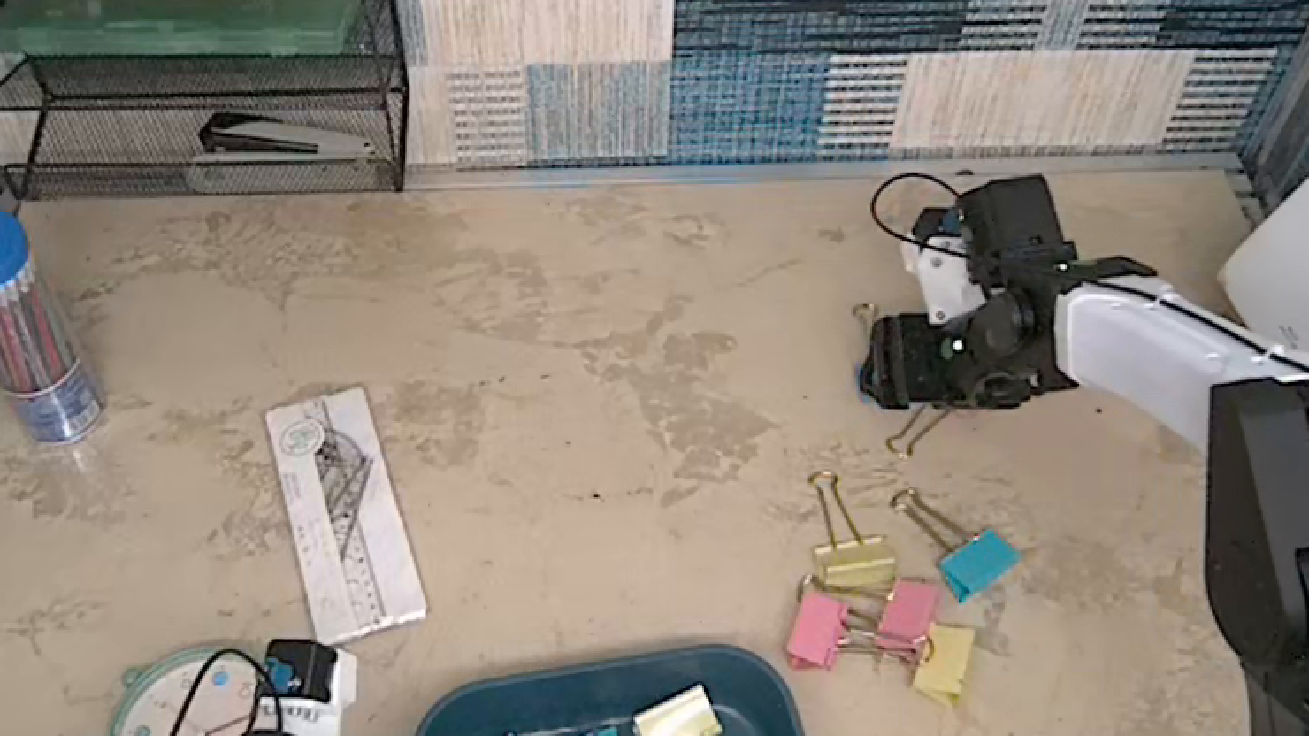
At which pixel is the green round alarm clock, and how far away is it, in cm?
(168, 712), 89.1 cm
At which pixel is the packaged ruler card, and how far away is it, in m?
(361, 575), 0.972 m
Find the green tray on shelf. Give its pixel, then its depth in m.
(278, 7), 1.079 m
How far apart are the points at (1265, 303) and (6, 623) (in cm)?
97.4
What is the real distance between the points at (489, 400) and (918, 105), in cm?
48.4
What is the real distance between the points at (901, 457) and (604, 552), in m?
0.25
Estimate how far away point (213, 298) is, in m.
1.16
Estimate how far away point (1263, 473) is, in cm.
57.9
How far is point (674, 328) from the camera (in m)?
1.12
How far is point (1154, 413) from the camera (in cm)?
69.6
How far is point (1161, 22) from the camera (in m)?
1.16
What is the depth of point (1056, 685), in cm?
91.9
